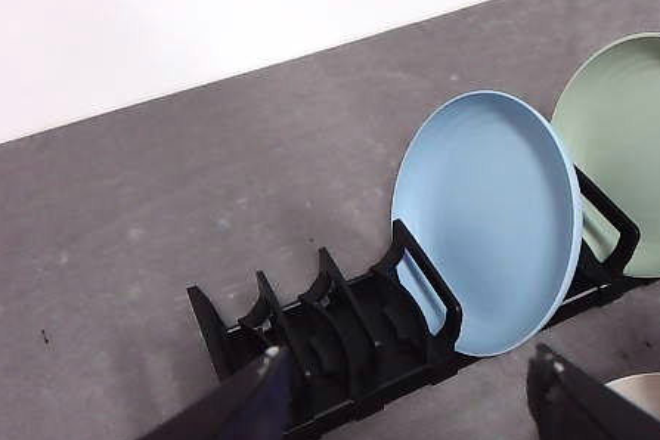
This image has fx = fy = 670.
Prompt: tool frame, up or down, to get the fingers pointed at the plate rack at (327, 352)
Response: down

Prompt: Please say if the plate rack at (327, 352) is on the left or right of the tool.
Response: left

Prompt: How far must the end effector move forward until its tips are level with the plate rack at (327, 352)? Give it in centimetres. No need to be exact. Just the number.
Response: 35

